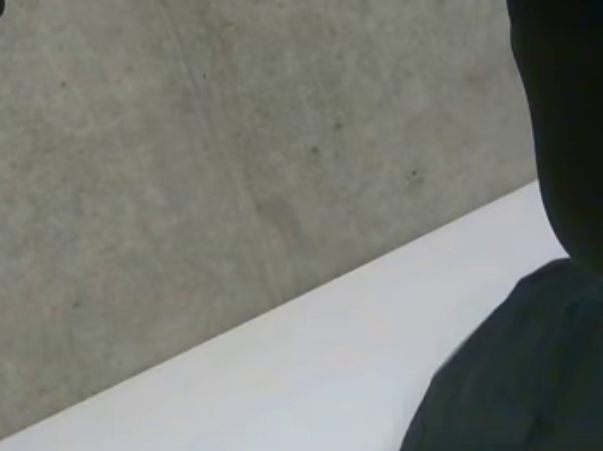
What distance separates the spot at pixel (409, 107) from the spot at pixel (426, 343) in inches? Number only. 12.0
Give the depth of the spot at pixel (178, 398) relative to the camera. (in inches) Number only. 26.4
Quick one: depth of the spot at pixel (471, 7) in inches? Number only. 32.6
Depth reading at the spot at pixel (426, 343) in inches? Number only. 25.5
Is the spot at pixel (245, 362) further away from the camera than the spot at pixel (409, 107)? no
